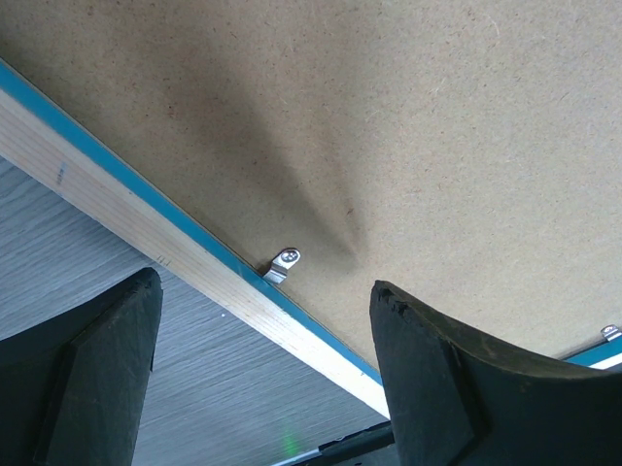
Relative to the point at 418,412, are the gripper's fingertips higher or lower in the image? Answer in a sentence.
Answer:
The gripper's fingertips are higher in the image.
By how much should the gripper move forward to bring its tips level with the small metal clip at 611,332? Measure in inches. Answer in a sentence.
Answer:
The fingertips would draw even with the small metal clip at 611,332 after a forward move of 1.0 in.
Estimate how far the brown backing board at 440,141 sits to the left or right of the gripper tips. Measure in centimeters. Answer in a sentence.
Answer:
To line the gripper up with the brown backing board at 440,141, it needs to move 5.4 cm to the right.
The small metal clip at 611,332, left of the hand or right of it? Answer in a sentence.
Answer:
Relative to the end effector, the small metal clip at 611,332 falls on the right.
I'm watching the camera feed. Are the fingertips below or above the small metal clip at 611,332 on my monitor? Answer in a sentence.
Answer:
In the picture, the fingertips are above the small metal clip at 611,332.
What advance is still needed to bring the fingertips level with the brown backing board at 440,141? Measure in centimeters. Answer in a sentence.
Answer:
The approach depth from the fingertips to the brown backing board at 440,141 is about 2.1 cm.
